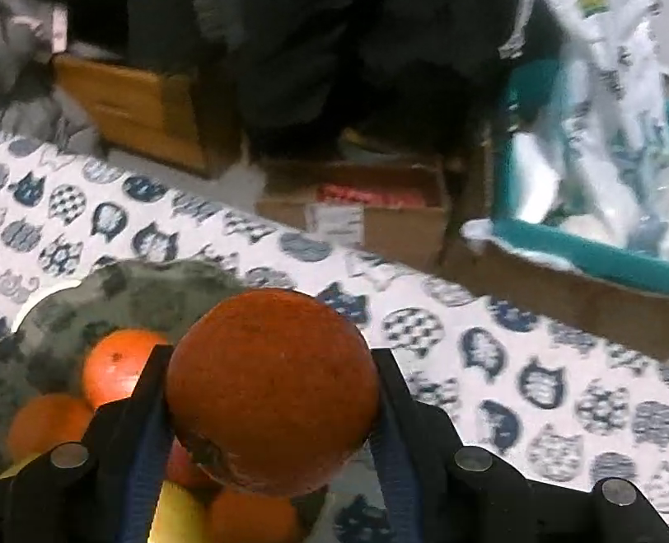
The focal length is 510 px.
**Need the closer of pixel (593, 511) and pixel (568, 174) to the camera. Answer in JSON.**
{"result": "pixel (593, 511)"}

**Which is closer: pixel (20, 77), pixel (194, 535)? Answer in JSON.**
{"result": "pixel (194, 535)"}

**From the camera, how far is pixel (232, 278)? In cm, please. Answer in JSON.**
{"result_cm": 35.0}

**Quick one: depth of pixel (77, 240)? In cm, please. Answer in JSON.**
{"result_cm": 38.5}

**How far away does pixel (411, 133) sit from the point where this was shot? In cm, please. Answer in JSON.**
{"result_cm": 77.2}

**How far is pixel (593, 511) located from pixel (20, 77)? In cm, please. Answer in JSON.**
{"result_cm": 97.8}

